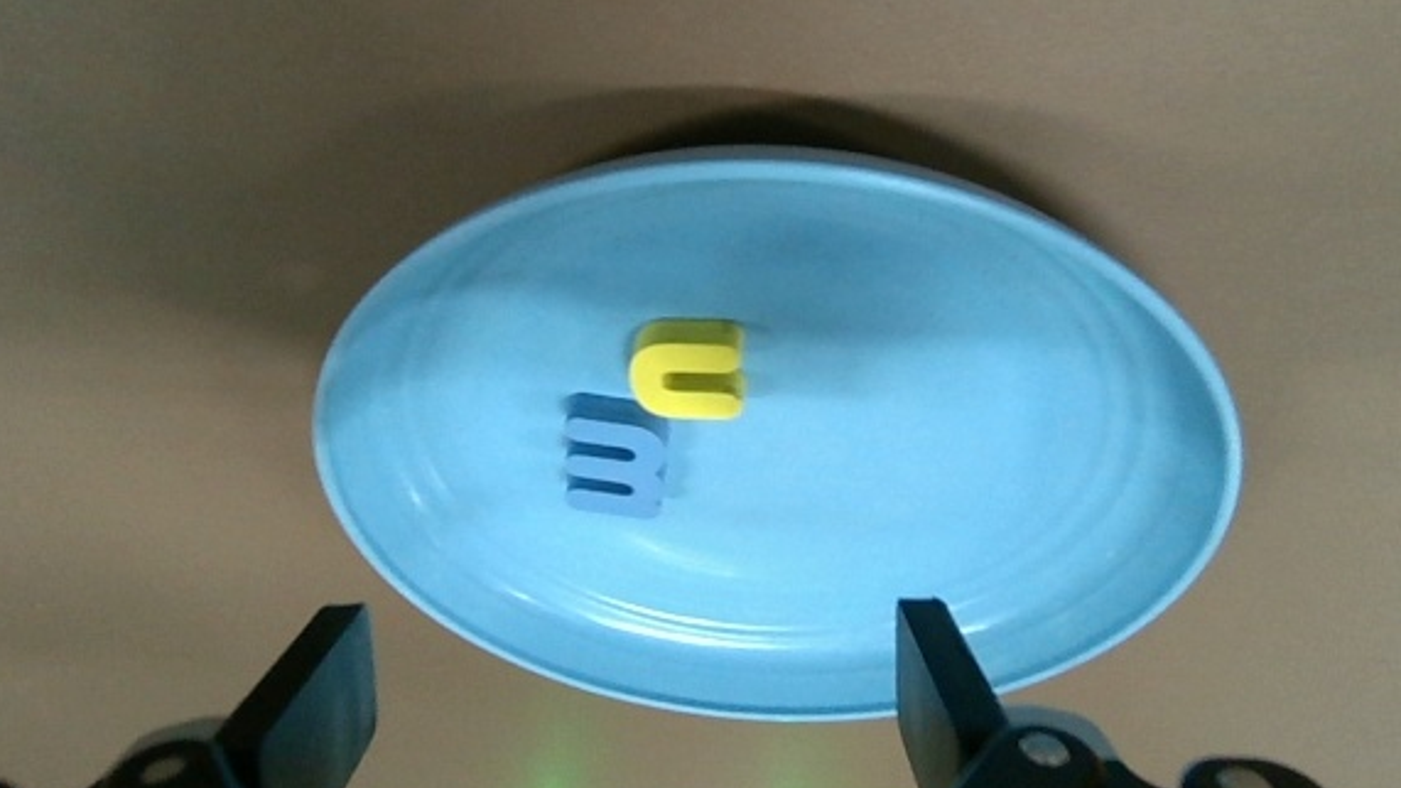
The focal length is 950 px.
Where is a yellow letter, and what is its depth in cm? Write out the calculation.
Location: (688, 364)
Opposite edges: (629, 370), (739, 370)
Span in the image = 739 − 629 = 110 px
Actual span ≈ 2.3 cm
Distance = focal length × actual span / span in the image = 950 × 2.3 / 110 = 19.9 cm
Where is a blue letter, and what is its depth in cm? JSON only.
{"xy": [621, 455], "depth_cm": 22.4}
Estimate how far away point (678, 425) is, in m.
0.22
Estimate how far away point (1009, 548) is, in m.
0.23
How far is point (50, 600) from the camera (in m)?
0.32
